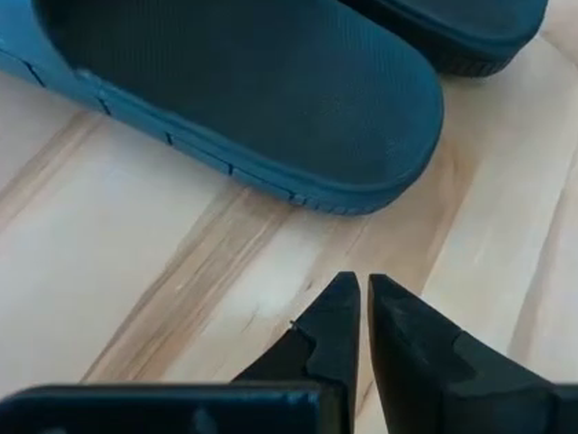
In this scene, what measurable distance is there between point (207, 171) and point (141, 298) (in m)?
0.054

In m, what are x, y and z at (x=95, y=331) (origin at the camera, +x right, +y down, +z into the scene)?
(-0.065, 0.039, 0.157)

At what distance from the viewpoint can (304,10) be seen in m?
0.177

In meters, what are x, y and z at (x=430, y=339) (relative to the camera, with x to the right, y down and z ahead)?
(0.022, 0.019, 0.069)

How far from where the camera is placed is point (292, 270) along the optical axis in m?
0.179

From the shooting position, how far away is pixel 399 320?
77mm

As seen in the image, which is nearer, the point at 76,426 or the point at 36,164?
the point at 76,426

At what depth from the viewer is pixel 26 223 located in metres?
0.161

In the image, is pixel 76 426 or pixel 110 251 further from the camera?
pixel 110 251

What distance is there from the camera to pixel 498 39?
0.198m

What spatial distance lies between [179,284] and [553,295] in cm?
17.2

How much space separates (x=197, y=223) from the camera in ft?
0.574

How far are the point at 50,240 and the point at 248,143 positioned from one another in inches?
3.04

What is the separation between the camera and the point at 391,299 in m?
0.087

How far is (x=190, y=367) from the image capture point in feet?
0.525

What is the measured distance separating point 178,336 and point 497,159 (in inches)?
6.71

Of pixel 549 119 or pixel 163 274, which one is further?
pixel 549 119
